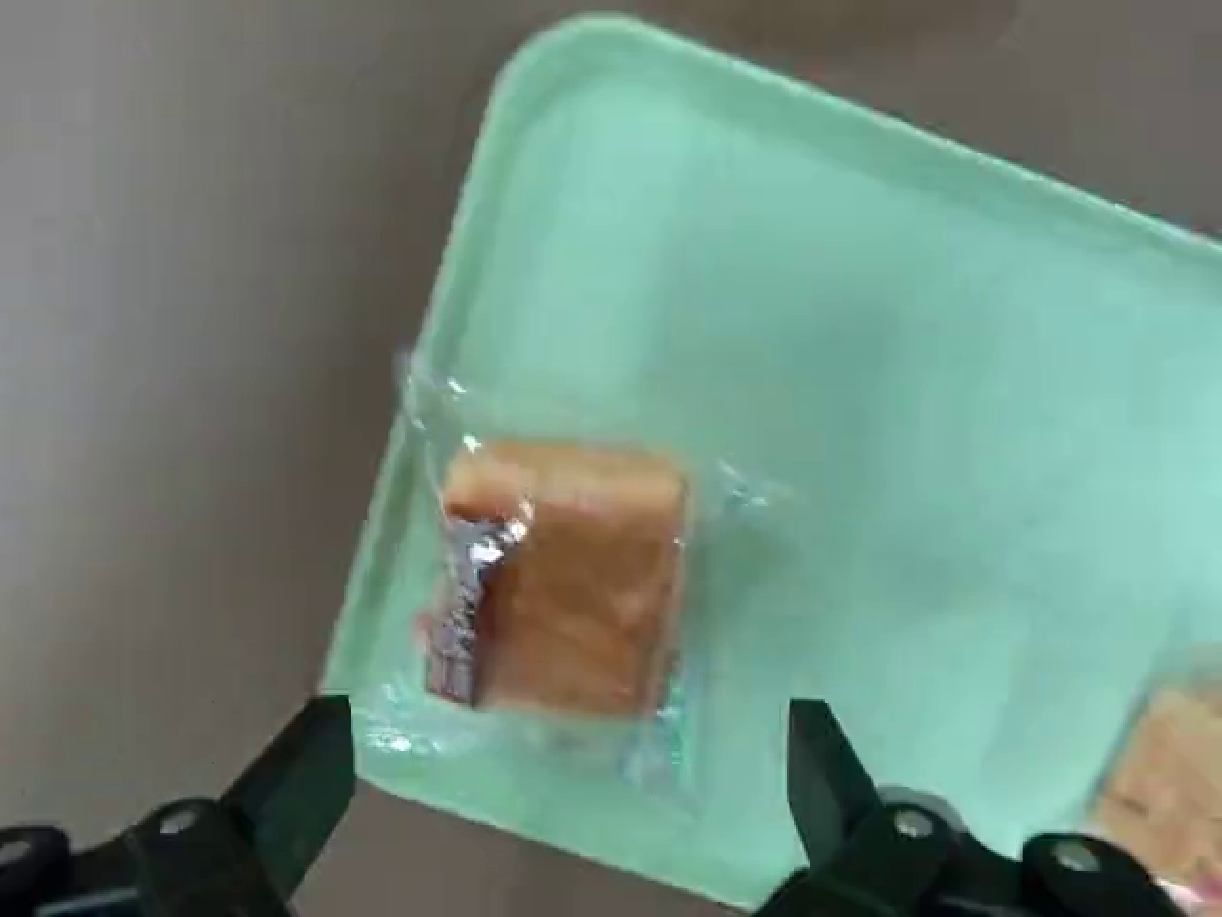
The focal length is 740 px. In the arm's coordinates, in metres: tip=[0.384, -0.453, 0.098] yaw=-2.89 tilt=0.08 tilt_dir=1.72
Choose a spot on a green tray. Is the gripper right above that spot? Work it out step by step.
Green tray: at (816, 295)
Spot straight below the gripper: (589, 608)
Error right in the picture ≈ 0.070 m
Error up in the picture ≈ 0.086 m
Picture right, in the arm's axes = (cos(yaw), sin(yaw)) = (cos(-2.89), sin(-2.89)) = (-0.969, -0.249)
Picture up, in the arm's axes = (-sin(yaw), cos(yaw)) = (0.249, -0.969)
Move = error right × picture right + error up × picture up = 0.070 × (-0.969, -0.249) + 0.086 × (0.249, -0.969) = (-0.046, -0.101) m
Target = tip + move = (0.384, -0.453) + (-0.046, -0.101) = (0.338, -0.554) m
Length of the move = √((-0.046)² + (-0.101)²) = 0.111 m
Lined up (within 0.02 m)? 0.111 ≥ 0.02, so no
